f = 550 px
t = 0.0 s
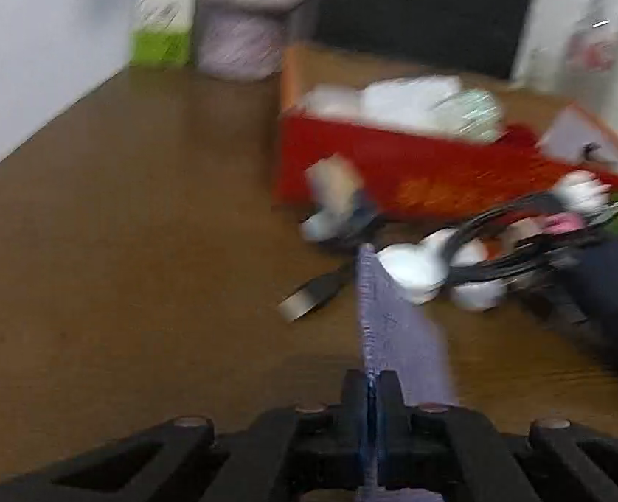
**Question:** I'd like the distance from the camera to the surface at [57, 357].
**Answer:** 24.2 centimeters

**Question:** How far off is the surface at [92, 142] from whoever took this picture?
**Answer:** 44.6 centimeters

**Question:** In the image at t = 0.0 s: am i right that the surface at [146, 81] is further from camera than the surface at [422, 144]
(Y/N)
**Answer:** Y

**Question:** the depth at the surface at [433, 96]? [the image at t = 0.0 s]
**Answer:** 48.8 centimeters

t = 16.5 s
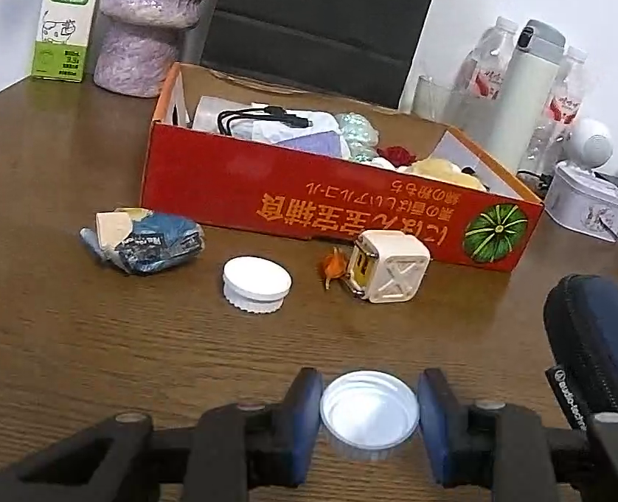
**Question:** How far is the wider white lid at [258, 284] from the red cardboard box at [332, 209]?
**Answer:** 10.9 centimeters

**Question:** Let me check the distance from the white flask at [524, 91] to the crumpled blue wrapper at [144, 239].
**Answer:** 52.0 centimeters

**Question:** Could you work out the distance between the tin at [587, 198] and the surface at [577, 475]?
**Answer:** 62.2 centimeters

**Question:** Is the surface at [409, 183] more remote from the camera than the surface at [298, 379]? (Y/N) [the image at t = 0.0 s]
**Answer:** Y

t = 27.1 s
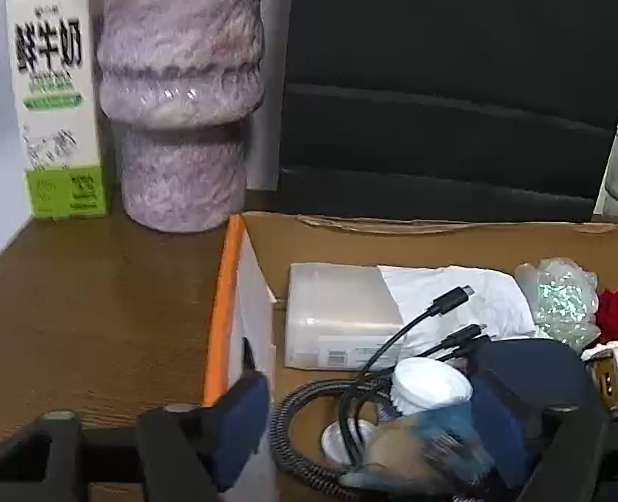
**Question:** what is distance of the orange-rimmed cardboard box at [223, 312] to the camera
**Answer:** 24.3 centimeters

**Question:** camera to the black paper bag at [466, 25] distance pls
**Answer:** 34.6 centimeters

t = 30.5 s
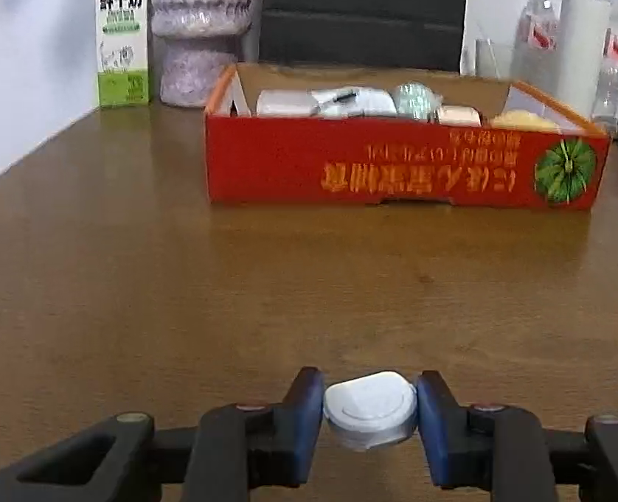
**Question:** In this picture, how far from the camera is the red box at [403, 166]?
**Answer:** 40.2 centimeters

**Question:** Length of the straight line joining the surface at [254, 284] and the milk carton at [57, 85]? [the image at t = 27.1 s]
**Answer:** 24.1 centimeters

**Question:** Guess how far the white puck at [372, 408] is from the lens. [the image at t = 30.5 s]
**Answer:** 13.1 centimeters

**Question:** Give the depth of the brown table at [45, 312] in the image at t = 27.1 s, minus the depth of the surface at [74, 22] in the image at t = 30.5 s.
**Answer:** -39.7 centimeters

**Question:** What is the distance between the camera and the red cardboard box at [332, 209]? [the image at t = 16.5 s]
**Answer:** 40.7 centimeters

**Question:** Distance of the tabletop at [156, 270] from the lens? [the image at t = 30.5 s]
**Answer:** 32.7 centimeters

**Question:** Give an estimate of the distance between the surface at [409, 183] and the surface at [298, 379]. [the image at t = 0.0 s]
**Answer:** 18.1 centimeters

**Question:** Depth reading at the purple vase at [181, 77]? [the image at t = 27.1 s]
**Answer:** 36.2 centimeters

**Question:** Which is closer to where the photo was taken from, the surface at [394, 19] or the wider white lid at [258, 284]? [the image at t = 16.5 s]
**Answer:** The wider white lid at [258, 284]

